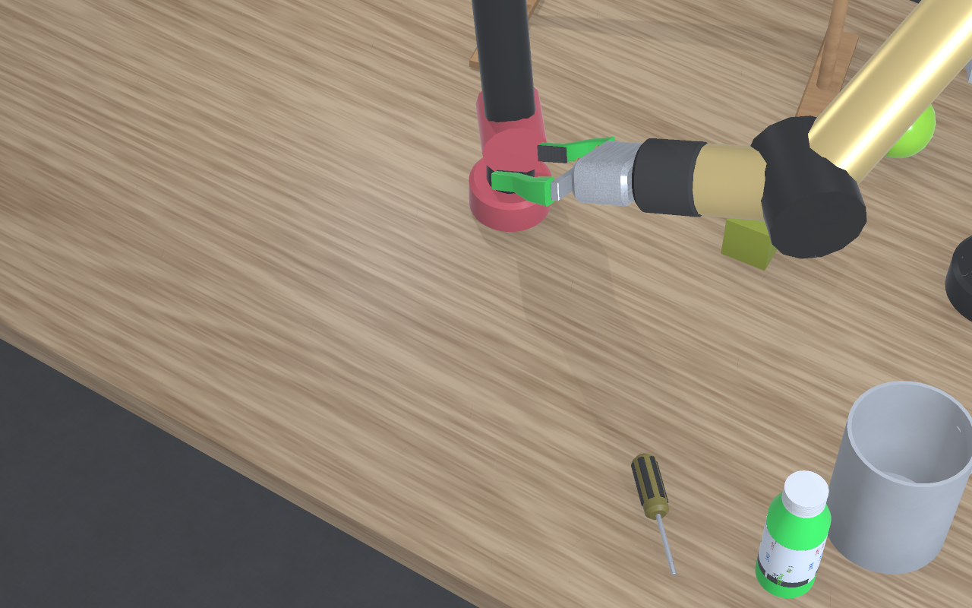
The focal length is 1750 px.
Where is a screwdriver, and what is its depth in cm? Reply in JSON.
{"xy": [652, 495], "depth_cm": 128.9}
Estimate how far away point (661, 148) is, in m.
1.185
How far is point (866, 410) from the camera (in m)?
1.252
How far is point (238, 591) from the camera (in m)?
2.077
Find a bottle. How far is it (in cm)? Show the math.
Position in the image: (794, 536)
Edges: (764, 526), (825, 541)
Span in pixels = √((825 − 764)² + (541 − 526)²) = 63 px
Actual span ≈ 4.2 cm
Depth = focal length × actual span ÷ span in pixels = 1750 × 4.2 ÷ 63 = 116.7 cm
